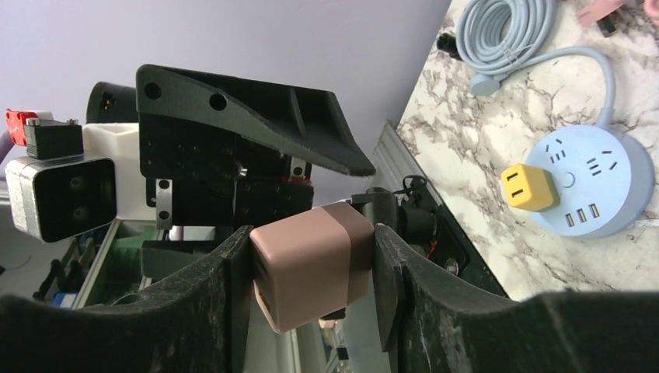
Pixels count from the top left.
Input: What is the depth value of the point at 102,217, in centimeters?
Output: 19.3
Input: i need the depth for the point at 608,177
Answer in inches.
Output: 11.4
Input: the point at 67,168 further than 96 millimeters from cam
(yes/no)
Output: yes
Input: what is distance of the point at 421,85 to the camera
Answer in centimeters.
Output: 64.6
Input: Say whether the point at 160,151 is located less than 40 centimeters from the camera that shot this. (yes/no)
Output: yes
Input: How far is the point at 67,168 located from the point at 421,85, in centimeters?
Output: 59.6
